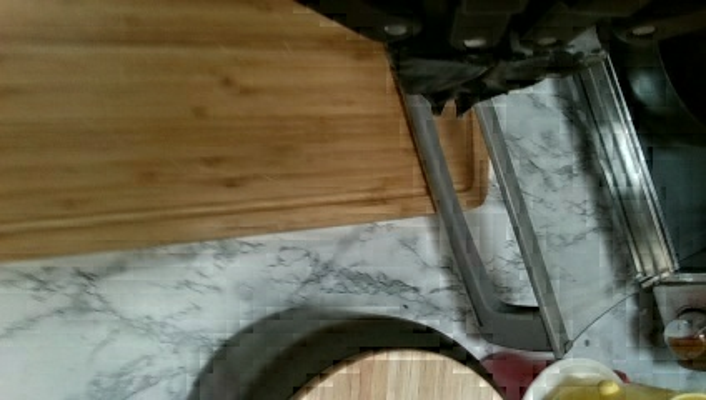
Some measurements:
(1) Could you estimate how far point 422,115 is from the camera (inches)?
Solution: roughly 15.7 inches
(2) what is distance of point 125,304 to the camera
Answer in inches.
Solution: roughly 12.8 inches
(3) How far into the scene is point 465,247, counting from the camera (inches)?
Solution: roughly 15.2 inches
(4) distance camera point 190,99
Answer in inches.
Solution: roughly 13.7 inches
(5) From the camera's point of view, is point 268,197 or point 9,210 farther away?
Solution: point 268,197
